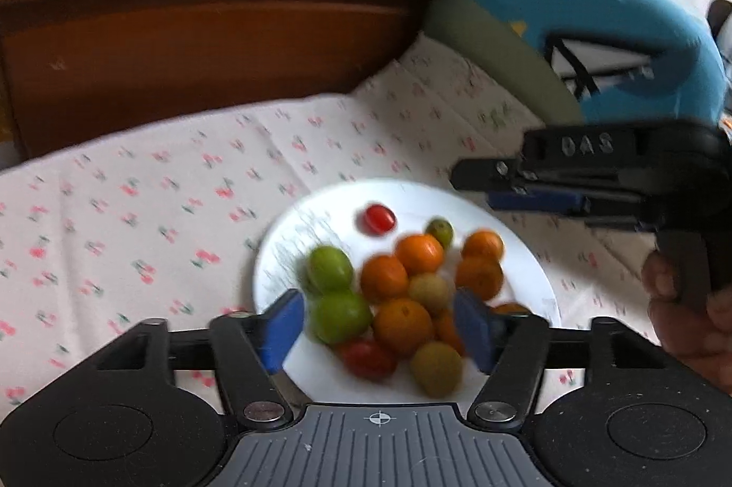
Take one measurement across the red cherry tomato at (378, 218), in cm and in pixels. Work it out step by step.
Physical span ~ 2.3 cm
Endpoints: (371, 204), (386, 233)
Span in pixels = sqrt((386 - 371)**2 + (233 - 204)**2) = 33 px
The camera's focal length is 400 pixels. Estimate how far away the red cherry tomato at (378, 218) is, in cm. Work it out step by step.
Distance from the camera = focal length * physical span / span in pixels = 400 * 2.3 / 33 = 27.9 cm
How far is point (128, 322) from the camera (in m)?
0.189
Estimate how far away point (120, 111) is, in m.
0.317
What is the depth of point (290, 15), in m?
0.343
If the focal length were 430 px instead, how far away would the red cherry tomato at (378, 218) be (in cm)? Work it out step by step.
Distance from the camera = focal length * physical span / span in pixels = 430 * 2.3 / 33 = 30.0 cm
